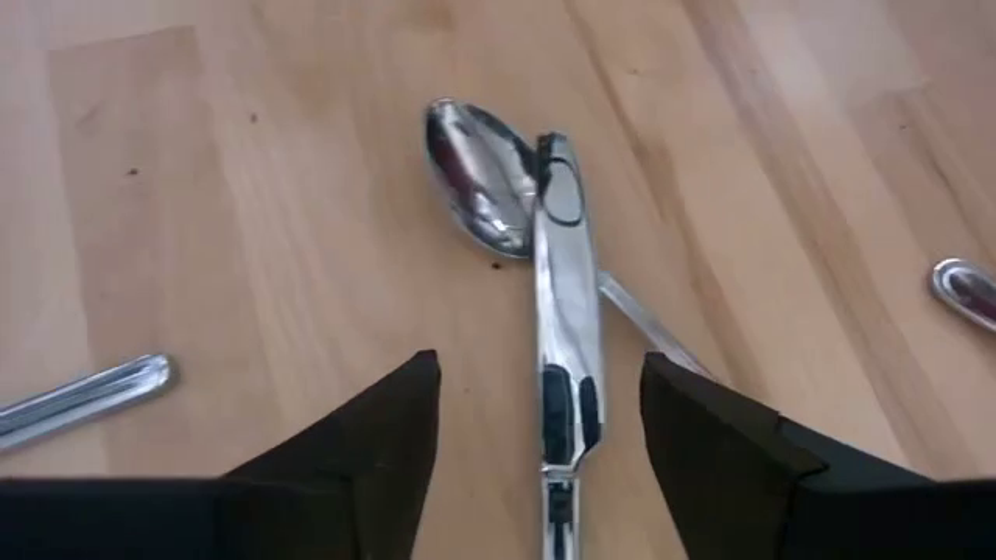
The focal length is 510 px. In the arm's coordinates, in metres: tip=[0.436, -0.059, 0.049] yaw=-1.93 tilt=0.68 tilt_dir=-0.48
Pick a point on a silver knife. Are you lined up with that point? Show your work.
Silver knife: pixel (568, 319)
Going straight down, the gripper lands at: (518, 398)
Gap right in the picture ≈ 0.014 m
Gap up in the picture ≈ 0.023 m
Picture right, in the arm's axes = (cos(yaw), sin(yaw)) = (cos(-1.93), sin(-1.93)) = (-0.352, -0.936)
Picture up, in the arm's axes = (-sin(yaw), cos(yaw)) = (0.936, -0.352)
Move = gap right · picture right + gap up · picture up = 0.014 · (-0.352, -0.936) + 0.023 · (0.936, -0.352) = (0.017, -0.021) m
New position = tip + move = (0.436, -0.059) + (0.017, -0.021) = (0.453, -0.080) m
Distance to move = √(0.017² + (-0.021)²) = 0.027 m
Lined up (within 0.02 m)? 0.027 ≥ 0.02, so no
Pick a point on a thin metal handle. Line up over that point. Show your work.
Thin metal handle: pixel (126, 383)
Going straight down, the gripper lands at: (518, 398)
Gap right in the picture ≈ -0.117 m
Gap up in the picture ≈ 0.002 m
Picture right, in the arm's axes = (cos(yaw), sin(yaw)) = (cos(-1.93), sin(-1.93)) = (-0.352, -0.936)
Picture up, in the arm's axes = (-sin(yaw), cos(yaw)) = (0.936, -0.352)
Move = gap right · picture right + gap up · picture up = -0.117 · (-0.352, -0.936) + 0.002 · (0.936, -0.352) = (0.043, 0.109) m
New position = tip + move = (0.436, -0.059) + (0.043, 0.109) = (0.479, 0.050) m
Distance to move = √(0.043² + 0.109²) = 0.117 m
Already lined up (within 0.02 m)? 0.117 ≥ 0.02, so no
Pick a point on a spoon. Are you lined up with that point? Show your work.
Spoon: pixel (483, 157)
Going straight down, the gripper lands at: (518, 398)
Gap right in the picture ≈ -0.014 m
Gap up in the picture ≈ 0.074 m
Picture right, in the arm's axes = (cos(yaw), sin(yaw)) = (cos(-1.93), sin(-1.93)) = (-0.352, -0.936)
Picture up, in the arm's axes = (-sin(yaw), cos(yaw)) = (0.936, -0.352)
Move = gap right · picture right + gap up · picture up = -0.014 · (-0.352, -0.936) + 0.074 · (0.936, -0.352) = (0.074, -0.013) m
New position = tip + move = (0.436, -0.059) + (0.074, -0.013) = (0.510, -0.072) m
Distance to move = √(0.074² + (-0.013)²) = 0.075 m
Lined up (within 0.02 m)? 0.075 ≥ 0.02, so no
